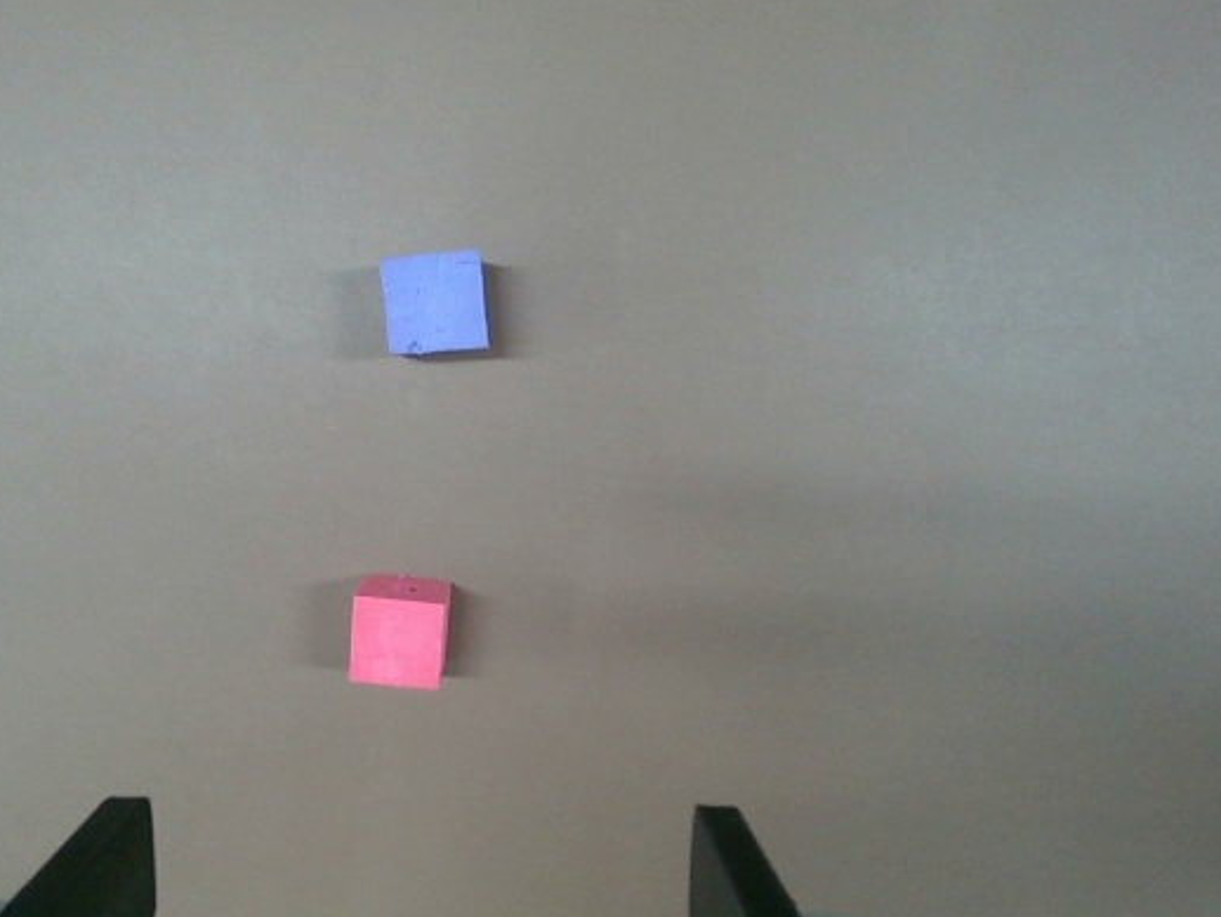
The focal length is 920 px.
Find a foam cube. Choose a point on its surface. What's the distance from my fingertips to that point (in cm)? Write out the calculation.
Where the fingertips would meet: pixel (423, 857), depth ≈ 16.4 cm
Foam cube: pixel (397, 649), depth ≈ 59.7 cm
Forward = object depth - fingertip depth = 59.7 - 16.4 = 43.3 cm
Right of the fingertips ≈ -4.4 cm
Down from the fingertips ≈ 2.7 cm
Distance = √(forward² + right² + down²) = √(43.3² + (-4.4)² + 2.7²) = 43.6 cm
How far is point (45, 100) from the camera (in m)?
0.601
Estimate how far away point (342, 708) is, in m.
0.664
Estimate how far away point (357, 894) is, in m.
0.688
